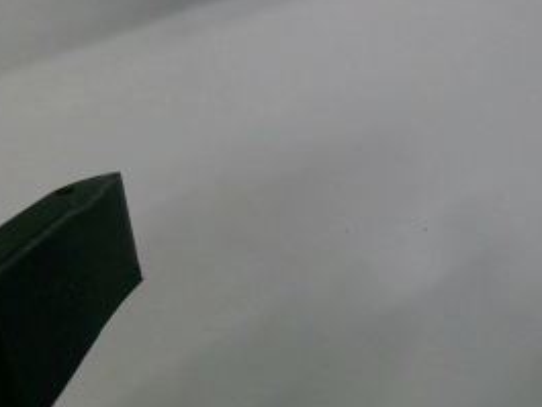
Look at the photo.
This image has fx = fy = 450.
Point (440, 52) sits 190 millimeters from the camera.
Point (469, 54) sits 188 millimeters from the camera.
Looking at point (322, 84) and point (64, 318), the one further back is point (322, 84).
Point (221, 156) is at a depth of 168 millimeters.
Along the camera's viewing axis, point (129, 95) is 192 millimeters out.
